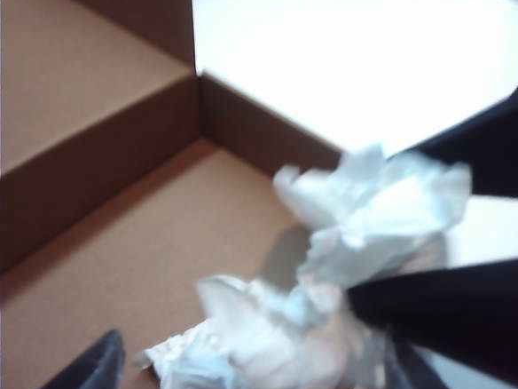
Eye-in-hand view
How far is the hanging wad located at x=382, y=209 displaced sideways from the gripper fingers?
3.6 cm right
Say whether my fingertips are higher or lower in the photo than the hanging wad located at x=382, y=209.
lower
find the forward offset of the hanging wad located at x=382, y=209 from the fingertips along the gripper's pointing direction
3.5 cm
